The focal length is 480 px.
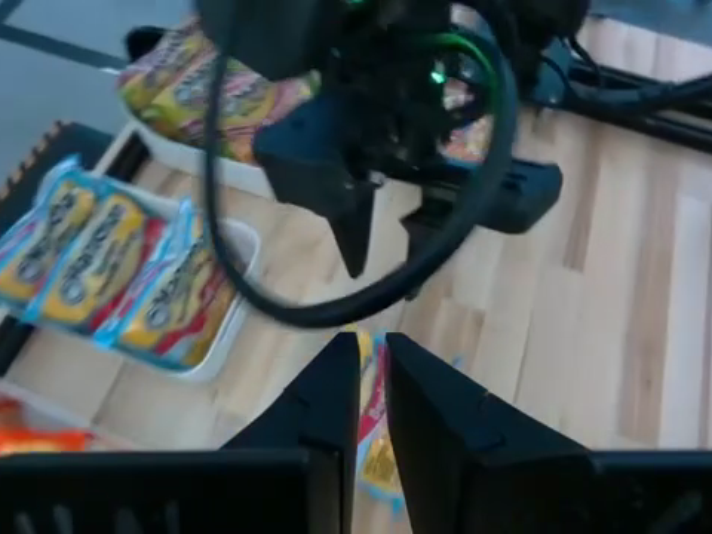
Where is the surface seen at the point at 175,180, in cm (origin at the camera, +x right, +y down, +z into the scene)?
(-20.0, -9.6, 52.0)

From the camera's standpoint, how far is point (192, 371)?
1.182ft

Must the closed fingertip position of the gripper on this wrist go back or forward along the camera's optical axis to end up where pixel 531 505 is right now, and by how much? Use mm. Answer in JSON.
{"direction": "back", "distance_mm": 65}

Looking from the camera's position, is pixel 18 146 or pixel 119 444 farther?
pixel 18 146

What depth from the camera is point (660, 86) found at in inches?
22.87

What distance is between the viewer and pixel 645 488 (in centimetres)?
3.7

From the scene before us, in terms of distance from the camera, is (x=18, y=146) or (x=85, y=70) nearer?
(x=18, y=146)

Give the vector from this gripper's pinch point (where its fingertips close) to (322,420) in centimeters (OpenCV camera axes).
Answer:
(-0.8, 0.1, -4.4)

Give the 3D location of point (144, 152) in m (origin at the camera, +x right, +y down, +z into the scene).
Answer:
(-0.235, -0.128, 0.519)

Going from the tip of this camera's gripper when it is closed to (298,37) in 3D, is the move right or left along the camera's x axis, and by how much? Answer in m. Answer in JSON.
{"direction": "left", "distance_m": 0.023}

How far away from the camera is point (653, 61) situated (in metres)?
0.669

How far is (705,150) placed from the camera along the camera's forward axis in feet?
1.979

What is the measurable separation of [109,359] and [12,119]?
1.521 meters

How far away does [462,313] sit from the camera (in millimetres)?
488

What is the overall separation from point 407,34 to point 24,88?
1.851 metres

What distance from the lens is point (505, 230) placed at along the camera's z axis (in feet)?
0.738

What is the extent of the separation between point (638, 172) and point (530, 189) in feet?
1.479

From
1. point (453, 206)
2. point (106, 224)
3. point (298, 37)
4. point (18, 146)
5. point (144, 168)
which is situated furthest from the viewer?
point (18, 146)

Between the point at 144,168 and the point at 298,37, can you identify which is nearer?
the point at 298,37

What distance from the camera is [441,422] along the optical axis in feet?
0.222

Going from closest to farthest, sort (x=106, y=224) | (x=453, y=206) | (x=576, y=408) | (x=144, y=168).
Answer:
(x=453, y=206) < (x=106, y=224) < (x=576, y=408) < (x=144, y=168)

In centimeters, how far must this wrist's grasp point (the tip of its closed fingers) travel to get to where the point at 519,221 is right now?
13.5

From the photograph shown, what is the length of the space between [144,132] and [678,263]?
579mm

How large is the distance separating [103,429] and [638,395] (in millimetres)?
494

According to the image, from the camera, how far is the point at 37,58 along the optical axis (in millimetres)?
1619

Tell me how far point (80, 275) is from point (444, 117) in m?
0.317

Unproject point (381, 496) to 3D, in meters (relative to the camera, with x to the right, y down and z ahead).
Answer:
(0.021, 0.195, 0.408)
